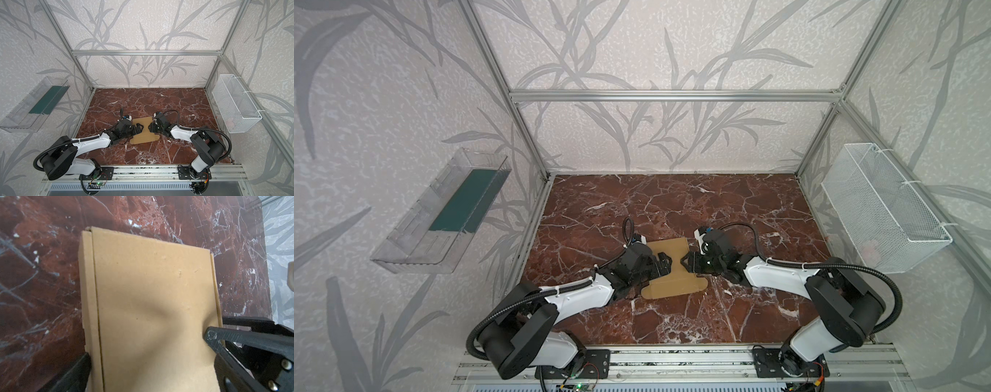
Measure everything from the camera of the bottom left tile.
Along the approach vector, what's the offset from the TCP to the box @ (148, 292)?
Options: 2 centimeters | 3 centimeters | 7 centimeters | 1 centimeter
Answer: 3 centimeters
